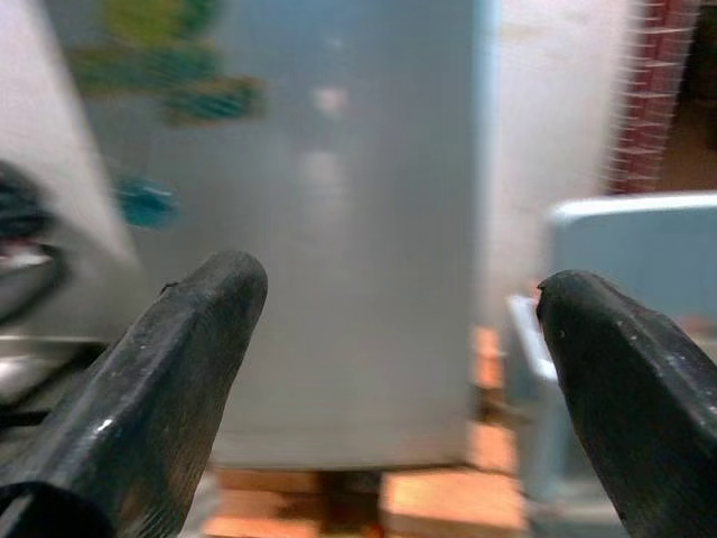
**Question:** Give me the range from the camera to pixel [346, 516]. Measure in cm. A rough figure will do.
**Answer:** 87 cm

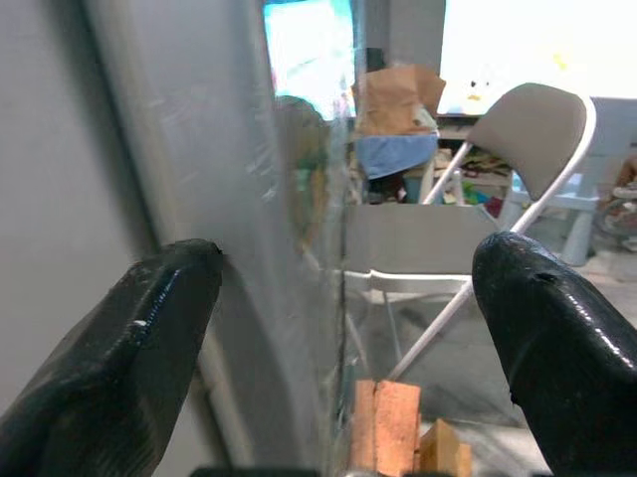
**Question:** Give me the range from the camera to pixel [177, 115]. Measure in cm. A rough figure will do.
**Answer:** 8 cm

